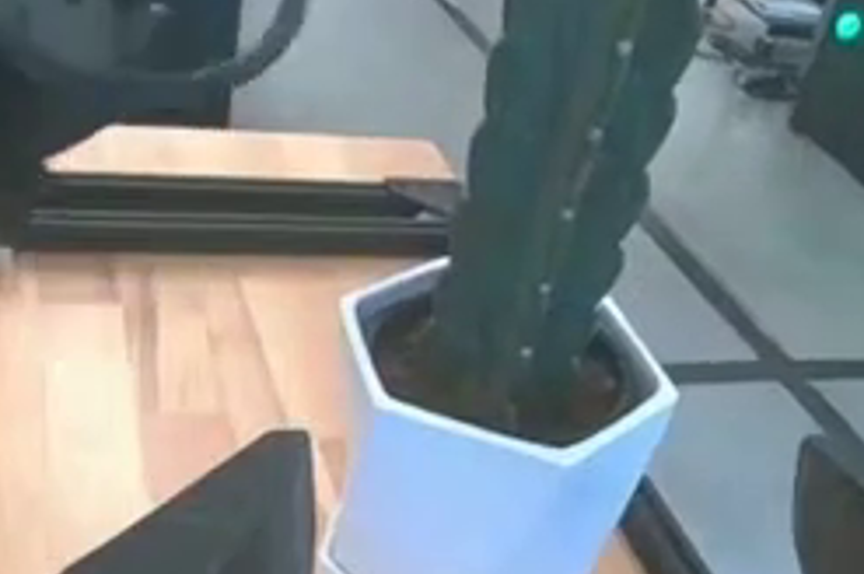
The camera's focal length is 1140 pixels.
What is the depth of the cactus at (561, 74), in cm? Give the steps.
Actual size ≈ 6.5 cm
Edges: (490, 55), (673, 104)
Apparent size = √((673 - 490)² + (104 - 55)²) = 189 px
Depth = focal length · actual size / apparent size = 1140 · 6.5 / 189 = 39.2 cm
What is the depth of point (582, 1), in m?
0.375
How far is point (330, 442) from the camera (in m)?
0.606
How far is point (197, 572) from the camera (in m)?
0.076
